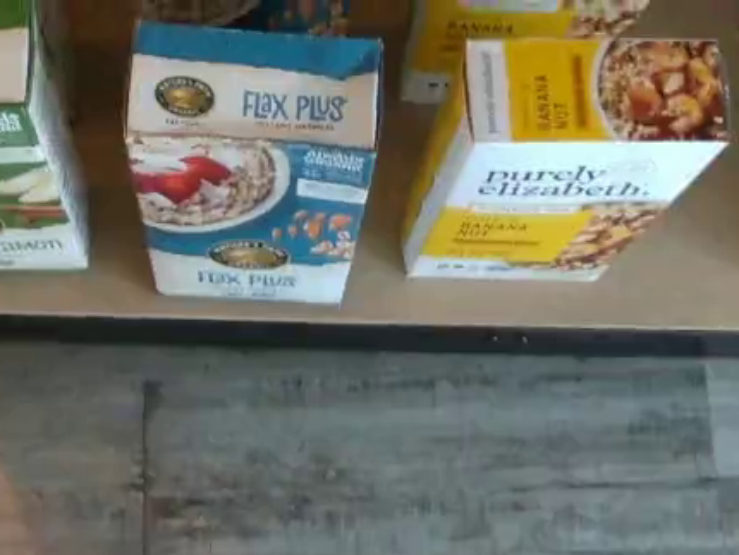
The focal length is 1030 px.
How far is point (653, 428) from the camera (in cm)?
77.1
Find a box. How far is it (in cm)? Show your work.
Position in the image: (574, 138)
Edges: (425, 160), (712, 160)
Span in the image = 712 - 425 = 287 px
True span ≈ 15.5 cm
Depth = focal length · true span / span in the image = 1030 · 15.5 / 287 = 55.6 cm
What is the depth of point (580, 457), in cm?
76.4
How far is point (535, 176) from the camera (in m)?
0.546
